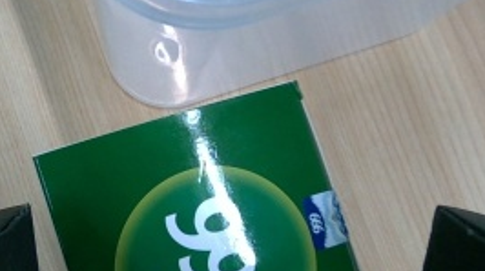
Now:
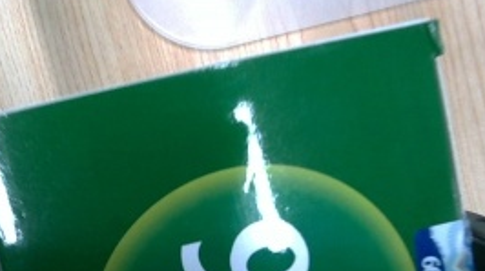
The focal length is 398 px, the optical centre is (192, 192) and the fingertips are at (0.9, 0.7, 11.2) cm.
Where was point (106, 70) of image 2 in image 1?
[99, 127]
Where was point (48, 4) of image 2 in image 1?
[54, 84]
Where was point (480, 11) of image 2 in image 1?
[363, 68]
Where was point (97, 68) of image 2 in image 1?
[92, 126]
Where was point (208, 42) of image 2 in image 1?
[173, 102]
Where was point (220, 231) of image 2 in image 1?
[187, 206]
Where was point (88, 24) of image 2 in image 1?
[84, 96]
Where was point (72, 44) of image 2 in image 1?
[73, 111]
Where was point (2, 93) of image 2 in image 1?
[22, 150]
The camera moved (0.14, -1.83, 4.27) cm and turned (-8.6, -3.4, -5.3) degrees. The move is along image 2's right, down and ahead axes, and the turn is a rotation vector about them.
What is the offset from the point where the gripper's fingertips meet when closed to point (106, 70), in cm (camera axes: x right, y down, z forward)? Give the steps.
Same point in image 1: (99, 127)
Lens distortion: small
With the camera's turn undone = (99, 127) rotated by (8.6, 3.4, 5.3) degrees = (130, 57)
Shift in x = 130 - 106 = 24 px
Pixels from centre = 130 - 192 = -62 px
Depth = (focal length * move right - pixels from centre * move ahead) / shift = (398 * 0.14 - (-62) * 4.27) / 24 = (55.72 - (-264.74)) / 24 = 320.46 / 24 = 13.4 cm
Right of the camera = (x - centre x) * depth / focal length = (106 - 192) * 13.4 / 398 = -2.9 cm
Down from the camera = (y - centre y) * depth / focal length = (70 - 192) * 13.4 / 398 = -4.1 cm
Offset = (right, down, depth) - fingertips = (-2.9, -4.1, 13.4) - (0.9, 0.7, 11.2) = (-3.8, -4.8, 2.2) cm
Would the fingertips close on that exact spot? no
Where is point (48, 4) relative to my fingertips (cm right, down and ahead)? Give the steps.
Same point in image 1: (54, 84)
Lens distortion: small
With the camera's turn undone = (54, 84) rotated by (8.6, 3.4, 5.3) degrees = (87, 7)
Shift in x = 87 - 48 = 39 px
Pixels from centre = 87 - 192 = -105 px
Depth = (focal length * move right - pixels from centre * move ahead) / shift = (398 * 0.14 - (-105) * 4.27) / 39 = (55.72 - (-448.35)) / 39 = 504.07 / 39 = 12.9 cm
Right of the camera = (x - centre x) * depth / focal length = (48 - 192) * 12.9 / 398 = -4.7 cm
Down from the camera = (y - centre y) * depth / focal length = (4 - 192) * 12.9 / 398 = -6.1 cm
Offset = (right, down, depth) - fingertips = (-4.7, -6.1, 12.9) - (0.9, 0.7, 11.2) = (-5.6, -6.8, 1.7) cm
Would the fingertips close on that exact spot? no
